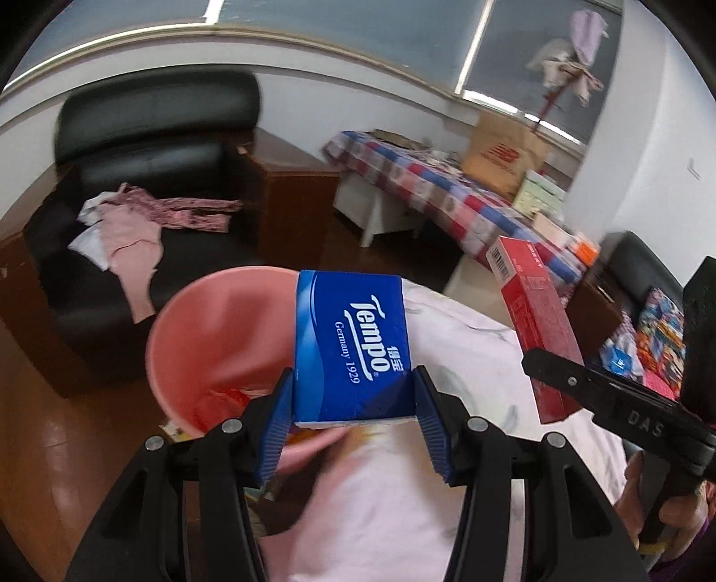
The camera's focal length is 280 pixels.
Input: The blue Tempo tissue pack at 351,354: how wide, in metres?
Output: I'd put it at 0.050 metres.
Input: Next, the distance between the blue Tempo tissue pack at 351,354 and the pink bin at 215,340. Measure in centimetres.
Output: Straight line: 27.4 centimetres.
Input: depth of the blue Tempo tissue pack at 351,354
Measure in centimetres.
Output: The camera is 11.6 centimetres from the blue Tempo tissue pack at 351,354.
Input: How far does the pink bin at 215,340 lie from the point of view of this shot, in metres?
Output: It's about 0.321 metres away.
